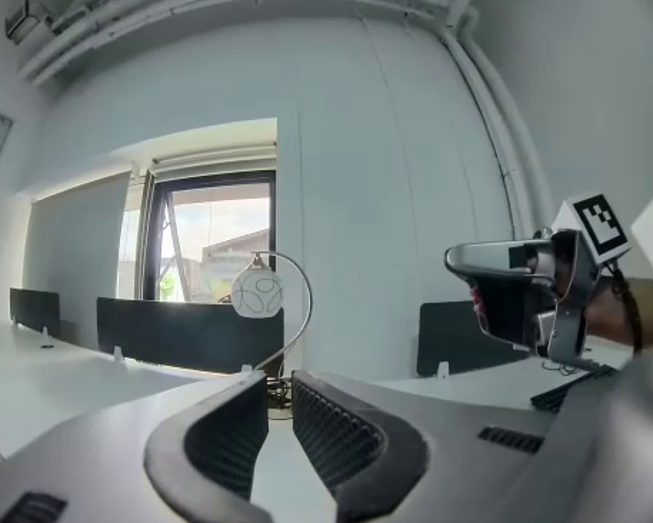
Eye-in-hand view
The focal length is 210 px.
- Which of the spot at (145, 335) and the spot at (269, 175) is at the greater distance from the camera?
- The more distant is the spot at (269, 175).
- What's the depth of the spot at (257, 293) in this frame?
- That's 44.7 cm.
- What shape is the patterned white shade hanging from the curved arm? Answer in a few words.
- Rounded, like a globe
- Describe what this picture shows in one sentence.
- A gripper with dark ridged fingers points toward a lamp with a curved arm in a white room with desks, dark divider panels and a window, while another handheld device with a black-and-white marker is at the right.
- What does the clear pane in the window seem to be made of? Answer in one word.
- Glass
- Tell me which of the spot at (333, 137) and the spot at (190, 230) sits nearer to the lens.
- The spot at (333, 137), I think.
